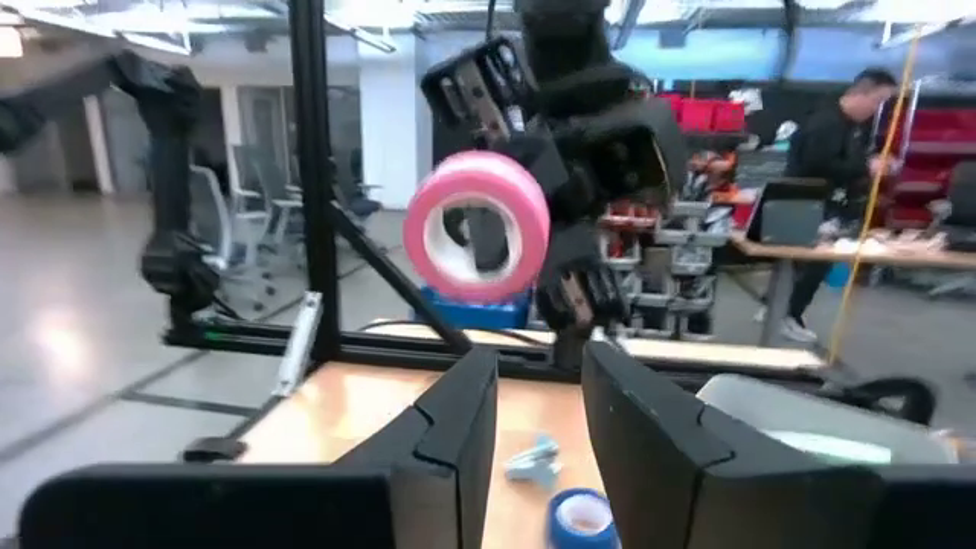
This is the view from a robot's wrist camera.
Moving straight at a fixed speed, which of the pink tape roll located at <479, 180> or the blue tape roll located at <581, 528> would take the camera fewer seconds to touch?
the pink tape roll
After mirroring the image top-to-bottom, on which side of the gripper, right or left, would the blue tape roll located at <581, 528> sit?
right
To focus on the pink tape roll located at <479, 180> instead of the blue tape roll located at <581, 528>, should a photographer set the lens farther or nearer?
nearer
